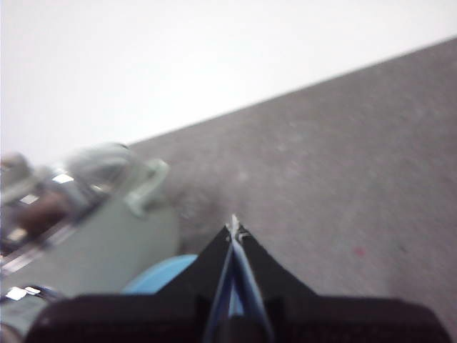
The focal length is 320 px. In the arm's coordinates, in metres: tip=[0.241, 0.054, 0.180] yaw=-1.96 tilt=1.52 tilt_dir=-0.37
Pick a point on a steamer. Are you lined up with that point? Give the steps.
Steamer: at (86, 236)
Going straight down, the gripper lands: below the image
Offset right in the image: about -0.153 m
Offset up in the image: about 0.126 m
Image right, in the arm's axes = (cos(yaw), sin(yaw)) = (cos(-1.96), sin(-1.96)) = (-0.379, -0.925)
Image up, in the arm's axes = (-sin(yaw), cos(yaw)) = (0.925, -0.379)
Move = offset right * image right + offset up * image up = -0.153 * (-0.379, -0.925) + 0.126 * (0.925, -0.379) = (0.175, 0.094) m
New position = tip + move = (0.241, 0.054) + (0.175, 0.094) = (0.416, 0.148) m
Length of the move = sqrt(0.175^2 + 0.094^2) = 0.199 m
Lined up (within 0.02 m)? 0.199 >= 0.02, so no
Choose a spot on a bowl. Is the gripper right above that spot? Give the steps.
Bowl: at (160, 275)
Going straight down, the gripper lands: below the image
Offset right in the image: about -0.117 m
Offset up in the image: about 0.136 m
Image right, in the arm's axes = (cos(yaw), sin(yaw)) = (cos(-1.96), sin(-1.96)) = (-0.379, -0.925)
Image up, in the arm's axes = (-sin(yaw), cos(yaw)) = (0.925, -0.379)
Move = offset right * image right + offset up * image up = -0.117 * (-0.379, -0.925) + 0.136 * (0.925, -0.379) = (0.170, 0.057) m
New position = tip + move = (0.241, 0.054) + (0.170, 0.057) = (0.411, 0.111) m
Length of the move = sqrt(0.170^2 + 0.057^2) = 0.179 m
Lined up (within 0.02 m)? 0.179 >= 0.02, so no
